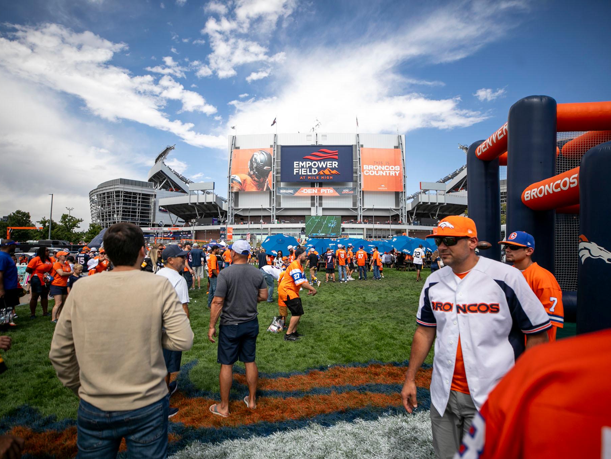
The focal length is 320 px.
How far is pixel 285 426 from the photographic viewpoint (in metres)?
3.72

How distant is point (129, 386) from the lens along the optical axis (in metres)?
1.87

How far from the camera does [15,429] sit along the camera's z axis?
11.8ft

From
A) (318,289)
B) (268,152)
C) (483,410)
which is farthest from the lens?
(268,152)

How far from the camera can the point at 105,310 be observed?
73.4 inches

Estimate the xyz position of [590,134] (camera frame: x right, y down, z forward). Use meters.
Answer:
(6.63, -2.21, 7.47)

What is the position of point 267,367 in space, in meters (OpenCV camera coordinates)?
(-0.66, 2.35, 5.42)

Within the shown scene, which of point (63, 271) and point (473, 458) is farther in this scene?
point (63, 271)

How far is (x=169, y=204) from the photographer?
62.1 metres

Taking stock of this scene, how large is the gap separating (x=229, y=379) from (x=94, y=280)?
2496 millimetres

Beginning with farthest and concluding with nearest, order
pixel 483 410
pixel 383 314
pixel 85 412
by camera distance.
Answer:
pixel 383 314 > pixel 85 412 > pixel 483 410

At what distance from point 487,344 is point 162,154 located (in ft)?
255

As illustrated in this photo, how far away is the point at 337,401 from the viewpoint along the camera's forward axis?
4.32 metres

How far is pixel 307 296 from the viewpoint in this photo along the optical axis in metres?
12.3

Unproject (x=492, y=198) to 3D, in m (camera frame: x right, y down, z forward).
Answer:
(5.17, -0.87, 8.84)

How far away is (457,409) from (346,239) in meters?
19.9

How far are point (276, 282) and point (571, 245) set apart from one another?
10993mm

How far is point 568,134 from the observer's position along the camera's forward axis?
25.4 ft

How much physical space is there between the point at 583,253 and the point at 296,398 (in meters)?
4.28

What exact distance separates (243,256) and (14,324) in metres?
7.55

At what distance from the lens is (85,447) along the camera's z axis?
1893 mm

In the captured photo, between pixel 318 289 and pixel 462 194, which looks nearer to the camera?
pixel 318 289

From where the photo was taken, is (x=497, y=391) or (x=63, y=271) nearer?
(x=497, y=391)
